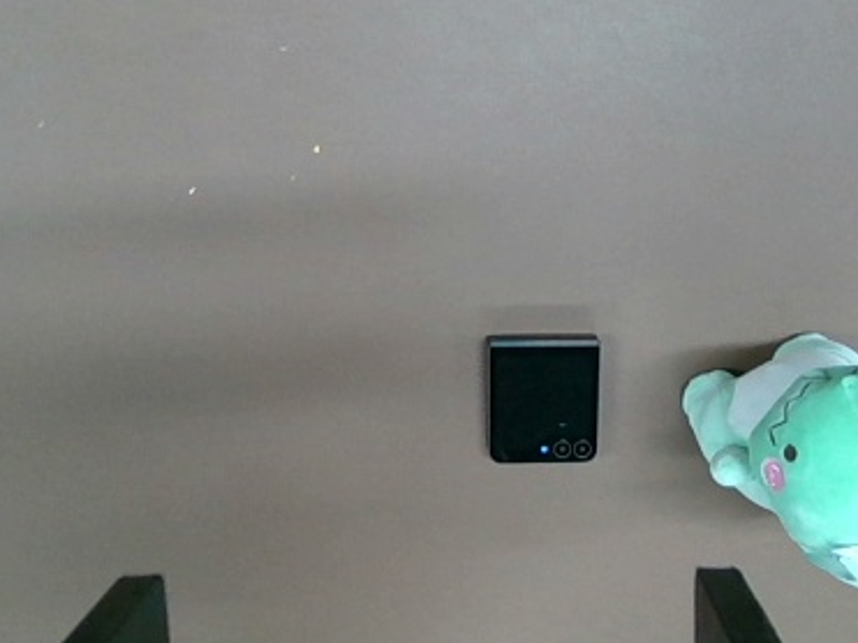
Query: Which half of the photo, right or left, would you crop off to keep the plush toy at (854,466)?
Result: left
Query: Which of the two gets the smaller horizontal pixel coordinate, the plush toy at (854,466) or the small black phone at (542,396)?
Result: the small black phone
